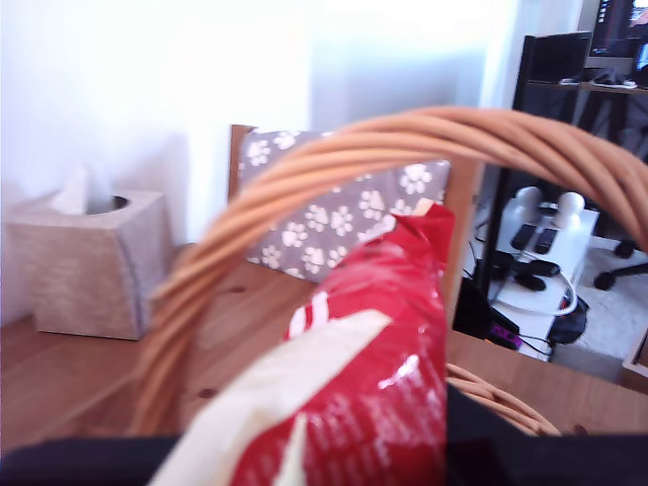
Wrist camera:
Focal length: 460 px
Input: Taking depth into account, what's the distance between point (423,143) and point (38,413)?
Output: 40 centimetres
Input: Pick the nearer of point (170,109) and point (423,143).
Output: point (423,143)
Input: Point (38,413) or point (23,252): which one is farther away from the camera?
Output: point (23,252)
Input: Which of the two, point (127,302) or point (376,339), is further from the camera?
Output: point (127,302)
Input: How far is it from point (118,170) over to point (23,252)?
Output: 16 centimetres
